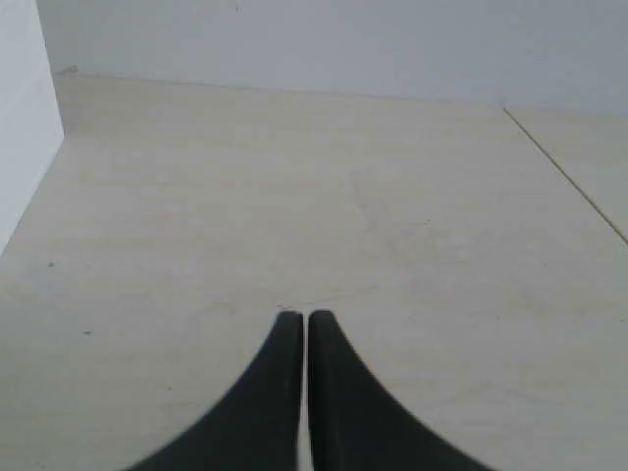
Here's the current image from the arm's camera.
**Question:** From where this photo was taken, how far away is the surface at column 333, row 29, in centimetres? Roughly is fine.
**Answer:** 62

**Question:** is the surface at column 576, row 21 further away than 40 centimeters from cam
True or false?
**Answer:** true

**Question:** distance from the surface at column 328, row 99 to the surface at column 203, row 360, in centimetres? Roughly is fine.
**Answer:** 45

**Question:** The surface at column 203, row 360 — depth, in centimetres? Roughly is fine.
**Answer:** 29

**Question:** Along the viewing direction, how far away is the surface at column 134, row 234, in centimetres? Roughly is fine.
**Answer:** 38

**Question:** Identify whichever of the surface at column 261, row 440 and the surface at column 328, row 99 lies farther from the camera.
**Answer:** surface at column 328, row 99

